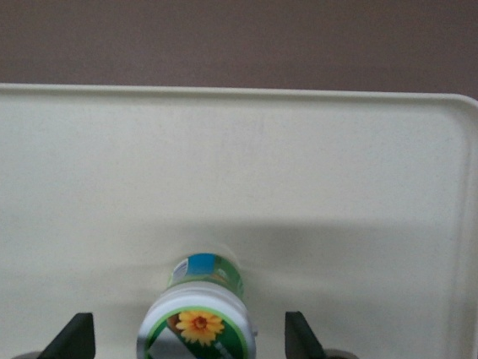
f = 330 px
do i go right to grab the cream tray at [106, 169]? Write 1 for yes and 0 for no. 0
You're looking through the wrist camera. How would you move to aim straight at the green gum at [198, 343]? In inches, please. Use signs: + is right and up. [+0.2, -0.1]
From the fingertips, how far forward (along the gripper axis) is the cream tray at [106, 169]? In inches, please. 3.0
